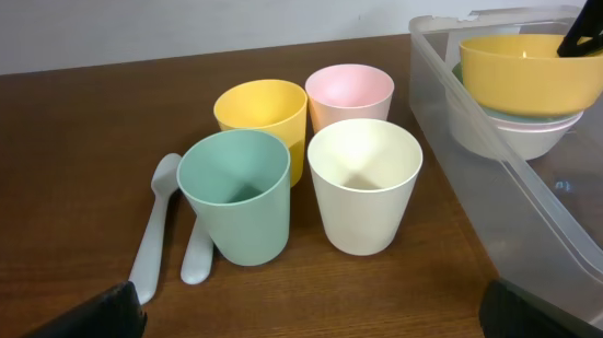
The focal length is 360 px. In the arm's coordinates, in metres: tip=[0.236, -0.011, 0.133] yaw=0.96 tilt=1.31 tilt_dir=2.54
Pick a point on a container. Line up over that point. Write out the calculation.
Container: at (531, 201)
Going straight down, the gripper lands: below the image
Offset right in the image ≈ 0.117 m
Offset up in the image ≈ 0.087 m
Image right, in the arm's axes = (cos(yaw), sin(yaw)) = (cos(0.96), sin(0.96)) = (0.574, 0.819)
Image up, in the arm's axes = (-sin(yaw), cos(yaw)) = (-0.819, 0.574)
Move = offset right × image right + offset up × image up = 0.117 × (0.574, 0.819) + 0.087 × (-0.819, 0.574) = (-0.004, 0.146) m
Target = tip + move = (0.236, -0.011) + (-0.004, 0.146) = (0.232, 0.135) m
Length of the move = √((-0.004)² + 0.146²) = 0.146 m
Lined up before the move (within 0.02 m)? 0.146 ≥ 0.02, so no
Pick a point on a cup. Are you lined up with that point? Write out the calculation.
Cup: at (363, 152)
Going straight down, the gripper lands: below the image
Offset right in the image ≈ 0.034 m
Offset up in the image ≈ 0.170 m
Image right, in the arm's axes = (cos(yaw), sin(yaw)) = (cos(0.96), sin(0.96)) = (0.574, 0.819)
Image up, in the arm's axes = (-sin(yaw), cos(yaw)) = (-0.819, 0.574)
Move = offset right × image right + offset up × image up = 0.034 × (0.574, 0.819) + 0.170 × (-0.819, 0.574) = (-0.120, 0.125) m
Target = tip + move = (0.236, -0.011) + (-0.120, 0.125) = (0.116, 0.114) m
Length of the move = √((-0.120)² + 0.125²) = 0.173 m
Lined up (within 0.02 m)? 0.173 ≥ 0.02, so no
